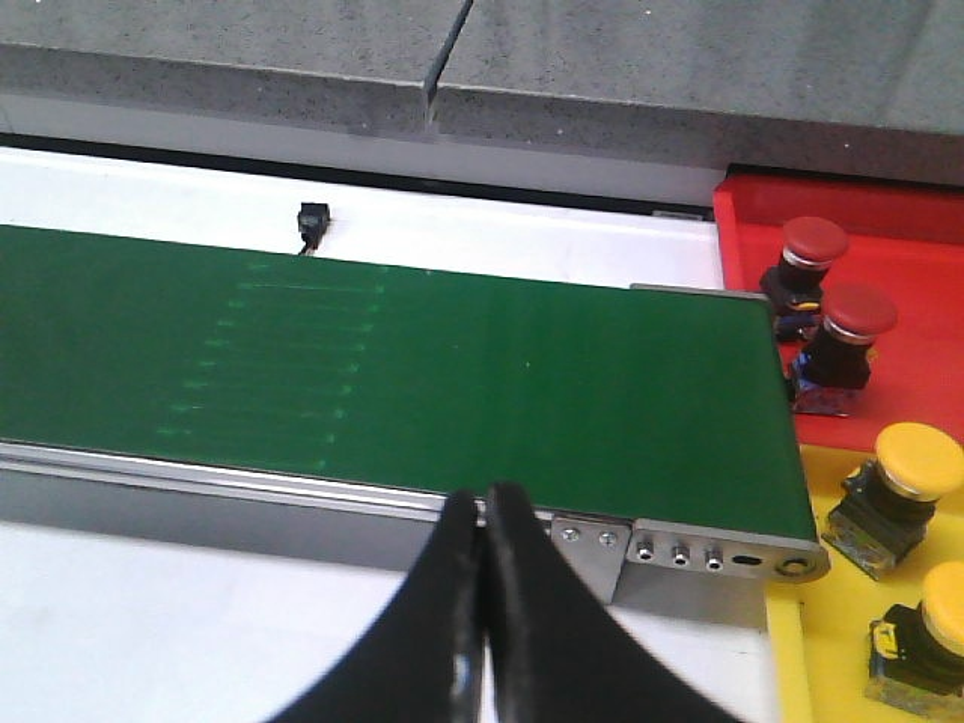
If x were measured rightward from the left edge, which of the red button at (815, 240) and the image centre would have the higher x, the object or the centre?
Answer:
The object
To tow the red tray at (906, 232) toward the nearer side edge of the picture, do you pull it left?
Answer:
No
